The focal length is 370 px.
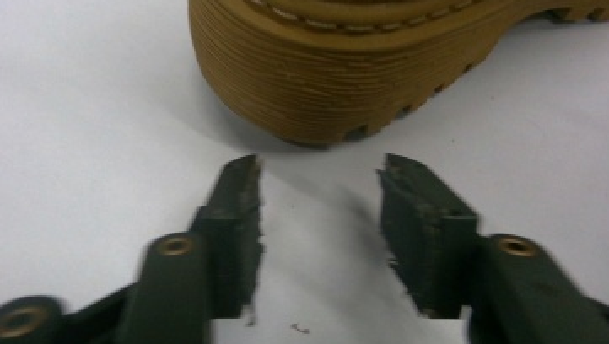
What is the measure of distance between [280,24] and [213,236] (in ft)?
0.178

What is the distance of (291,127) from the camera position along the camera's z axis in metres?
0.112

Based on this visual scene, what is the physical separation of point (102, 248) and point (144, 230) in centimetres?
1.3

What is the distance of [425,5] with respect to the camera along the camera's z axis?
0.092m

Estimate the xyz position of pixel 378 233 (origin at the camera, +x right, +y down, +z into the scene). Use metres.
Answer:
(0.023, 0.019, 0.114)

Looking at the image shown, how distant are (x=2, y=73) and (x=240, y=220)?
134 millimetres

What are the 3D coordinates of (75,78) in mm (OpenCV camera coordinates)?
(-89, -36, 137)

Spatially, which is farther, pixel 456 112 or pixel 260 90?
pixel 456 112

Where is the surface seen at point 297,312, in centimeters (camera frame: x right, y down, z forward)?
(-0.2, 3.9, 10.2)

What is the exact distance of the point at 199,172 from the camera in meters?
0.120

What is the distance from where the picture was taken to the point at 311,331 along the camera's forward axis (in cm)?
10.0

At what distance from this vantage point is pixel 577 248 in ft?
0.380

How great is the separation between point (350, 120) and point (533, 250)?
0.196 feet

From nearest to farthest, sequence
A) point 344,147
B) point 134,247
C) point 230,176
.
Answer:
1. point 230,176
2. point 134,247
3. point 344,147

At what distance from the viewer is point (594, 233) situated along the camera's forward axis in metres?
0.119

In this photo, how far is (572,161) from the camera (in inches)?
5.17

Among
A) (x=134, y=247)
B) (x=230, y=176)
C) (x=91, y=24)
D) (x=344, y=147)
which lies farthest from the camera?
(x=91, y=24)

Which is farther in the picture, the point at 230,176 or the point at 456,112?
the point at 456,112

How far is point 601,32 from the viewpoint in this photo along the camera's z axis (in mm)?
164

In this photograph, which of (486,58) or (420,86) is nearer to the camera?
(420,86)

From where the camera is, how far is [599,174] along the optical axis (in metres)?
0.129

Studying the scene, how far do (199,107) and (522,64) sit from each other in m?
0.131
